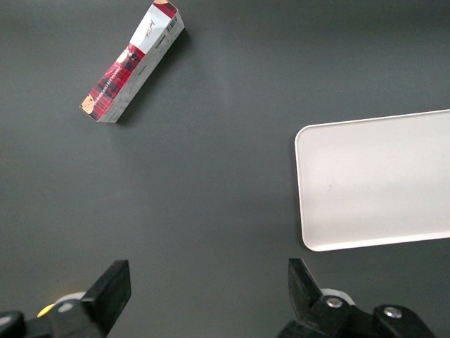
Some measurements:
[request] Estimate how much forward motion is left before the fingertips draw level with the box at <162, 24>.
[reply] About 33.4 cm, forward only.
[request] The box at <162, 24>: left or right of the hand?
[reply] Left, judging by the image.
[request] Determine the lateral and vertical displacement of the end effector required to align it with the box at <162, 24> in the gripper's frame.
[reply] It's 9.4 cm to the left and 24.6 cm up in the gripper's frame.
